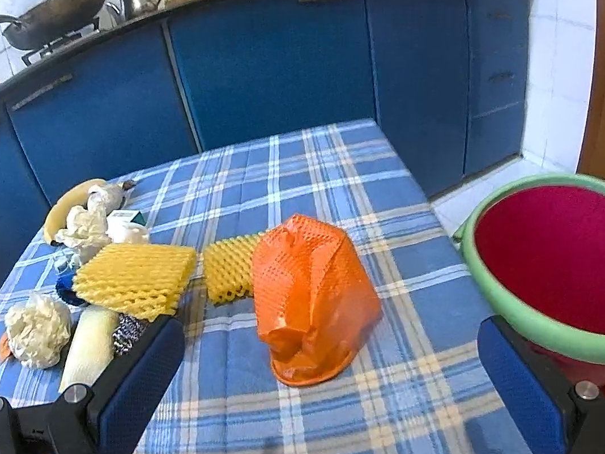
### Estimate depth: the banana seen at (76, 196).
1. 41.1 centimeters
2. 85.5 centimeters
1. 41.1 centimeters

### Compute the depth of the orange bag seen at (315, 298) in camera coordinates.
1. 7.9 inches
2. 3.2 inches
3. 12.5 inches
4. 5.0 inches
1. 7.9 inches

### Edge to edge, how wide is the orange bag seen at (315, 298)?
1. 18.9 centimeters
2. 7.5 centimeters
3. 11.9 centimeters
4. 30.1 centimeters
2. 7.5 centimeters

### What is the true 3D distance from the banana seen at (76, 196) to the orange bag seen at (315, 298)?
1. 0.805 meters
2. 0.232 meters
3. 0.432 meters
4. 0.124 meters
3. 0.432 meters

